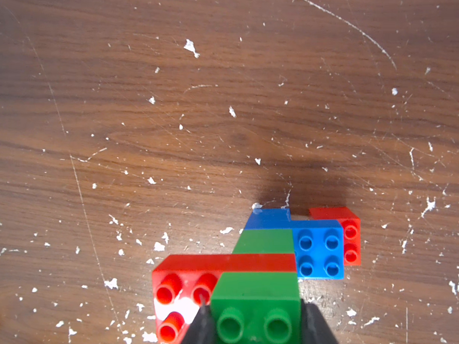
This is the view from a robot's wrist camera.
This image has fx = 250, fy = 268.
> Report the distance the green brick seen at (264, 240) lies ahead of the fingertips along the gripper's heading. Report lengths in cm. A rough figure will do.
roughly 4 centimetres
